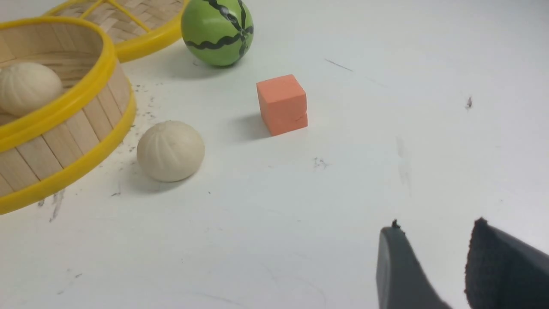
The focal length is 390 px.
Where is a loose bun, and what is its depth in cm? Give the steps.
Pixel: (170, 150)
Edges: (136, 151), (204, 151)
Span in pixels = 204 − 136 = 68 px
Physical span ≈ 4.9 cm
Depth = focal length × physical span / span in pixels = 390 × 4.9 / 68 = 28.1 cm
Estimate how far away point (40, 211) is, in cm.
29.3
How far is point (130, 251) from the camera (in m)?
0.258
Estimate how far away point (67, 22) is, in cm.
38.7
